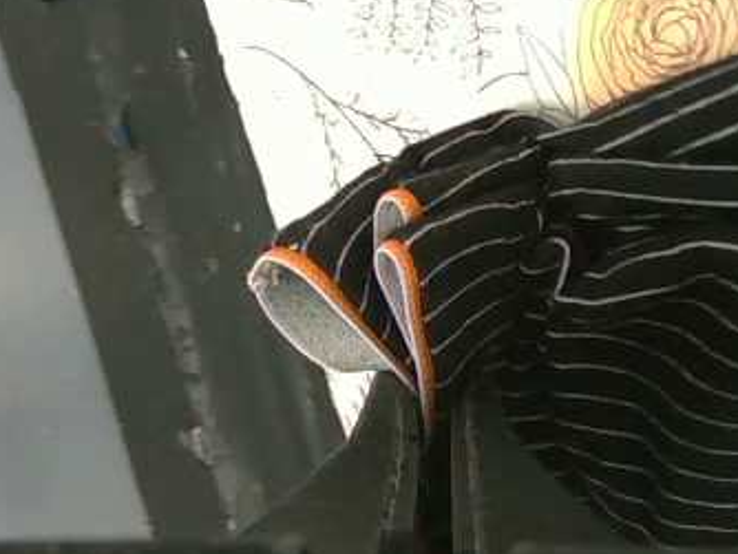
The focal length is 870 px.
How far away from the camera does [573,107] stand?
0.150 metres

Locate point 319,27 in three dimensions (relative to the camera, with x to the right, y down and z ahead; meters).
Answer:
(-0.011, -0.055, 0.194)

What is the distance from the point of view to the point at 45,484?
374 mm

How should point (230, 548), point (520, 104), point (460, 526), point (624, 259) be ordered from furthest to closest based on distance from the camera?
point (520, 104) > point (624, 259) > point (460, 526) > point (230, 548)

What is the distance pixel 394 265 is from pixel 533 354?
0.039m

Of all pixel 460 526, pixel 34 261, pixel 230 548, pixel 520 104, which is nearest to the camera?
pixel 230 548

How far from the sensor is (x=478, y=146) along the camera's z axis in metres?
0.148

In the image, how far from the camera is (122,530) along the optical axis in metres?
0.324

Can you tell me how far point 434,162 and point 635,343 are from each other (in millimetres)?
45

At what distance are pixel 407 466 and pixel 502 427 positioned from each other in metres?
0.019

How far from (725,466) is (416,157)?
0.071 meters

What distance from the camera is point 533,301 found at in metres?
0.142

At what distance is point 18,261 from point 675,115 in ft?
0.940

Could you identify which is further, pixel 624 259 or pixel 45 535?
pixel 45 535

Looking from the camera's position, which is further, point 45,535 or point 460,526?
point 45,535

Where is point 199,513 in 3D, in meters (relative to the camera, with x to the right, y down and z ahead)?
(-0.052, 0.074, 0.277)

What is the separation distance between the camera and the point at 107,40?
0.878ft

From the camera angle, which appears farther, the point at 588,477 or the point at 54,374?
the point at 54,374

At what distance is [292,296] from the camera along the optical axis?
13.1 cm

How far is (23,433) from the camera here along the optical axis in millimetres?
381

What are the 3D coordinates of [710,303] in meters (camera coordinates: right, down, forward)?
(0.052, 0.004, 0.129)

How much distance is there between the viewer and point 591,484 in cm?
15.1

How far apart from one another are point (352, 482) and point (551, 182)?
0.225ft
